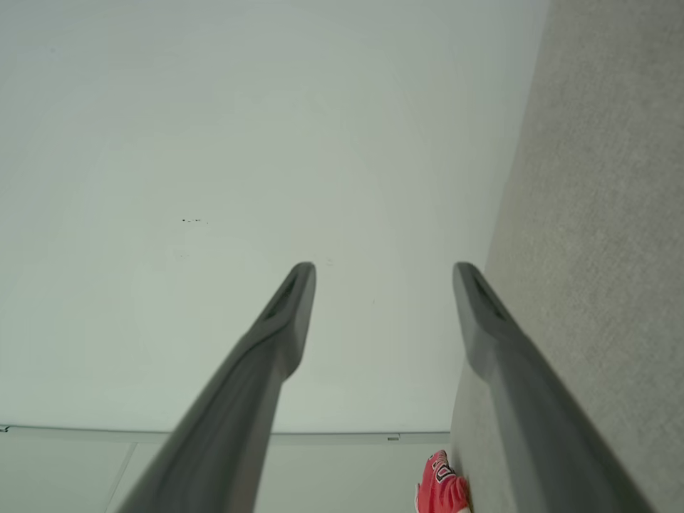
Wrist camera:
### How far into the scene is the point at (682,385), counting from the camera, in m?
0.135 m

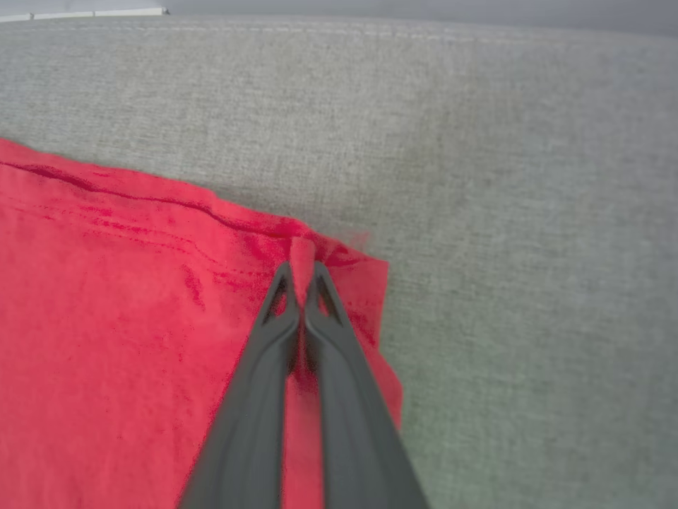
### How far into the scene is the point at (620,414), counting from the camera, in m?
0.138 m

